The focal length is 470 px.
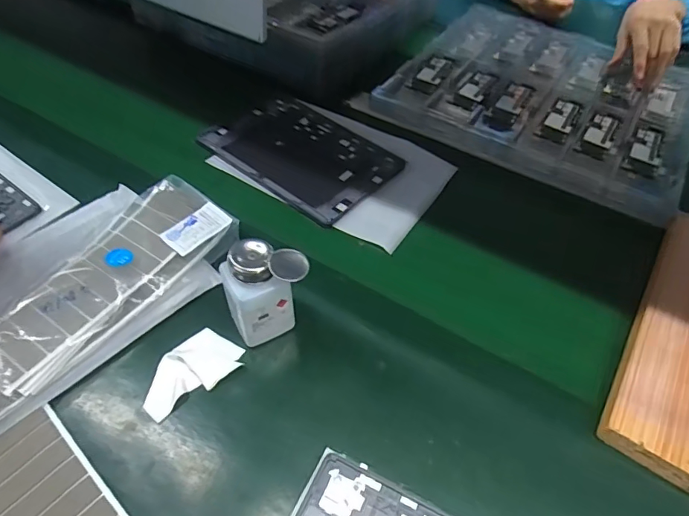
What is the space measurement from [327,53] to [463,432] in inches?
22.21

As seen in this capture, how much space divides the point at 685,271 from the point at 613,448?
0.23m

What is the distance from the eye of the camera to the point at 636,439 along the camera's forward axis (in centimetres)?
39.2

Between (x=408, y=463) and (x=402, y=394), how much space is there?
0.06m

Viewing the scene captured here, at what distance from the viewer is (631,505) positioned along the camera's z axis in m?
0.38

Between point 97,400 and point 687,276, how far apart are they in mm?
611

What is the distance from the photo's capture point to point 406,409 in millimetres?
424

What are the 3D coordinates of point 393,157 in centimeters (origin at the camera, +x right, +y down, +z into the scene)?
(7.0, -14.1, 66.1)

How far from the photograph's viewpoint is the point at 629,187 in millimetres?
619

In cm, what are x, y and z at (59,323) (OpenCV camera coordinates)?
(-26.1, 6.0, 43.1)

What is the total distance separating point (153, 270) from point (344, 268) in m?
0.20

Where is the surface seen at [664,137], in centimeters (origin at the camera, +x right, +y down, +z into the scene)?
(47.3, -17.9, 69.5)

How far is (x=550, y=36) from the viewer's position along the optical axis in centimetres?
89.3

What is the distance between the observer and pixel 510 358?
46.3 centimetres

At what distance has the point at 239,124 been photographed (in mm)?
696

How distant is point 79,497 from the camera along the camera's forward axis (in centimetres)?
37.0

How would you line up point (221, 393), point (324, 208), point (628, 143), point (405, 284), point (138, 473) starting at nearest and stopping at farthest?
point (138, 473) → point (221, 393) → point (405, 284) → point (324, 208) → point (628, 143)

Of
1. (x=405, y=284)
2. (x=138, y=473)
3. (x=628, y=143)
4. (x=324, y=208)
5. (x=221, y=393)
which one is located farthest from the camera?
(x=628, y=143)

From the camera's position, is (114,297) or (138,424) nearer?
(138,424)

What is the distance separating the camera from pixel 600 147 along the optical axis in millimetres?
675

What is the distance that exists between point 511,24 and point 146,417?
0.93 meters

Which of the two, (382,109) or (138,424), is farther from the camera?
(382,109)

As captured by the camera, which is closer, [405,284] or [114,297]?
[114,297]
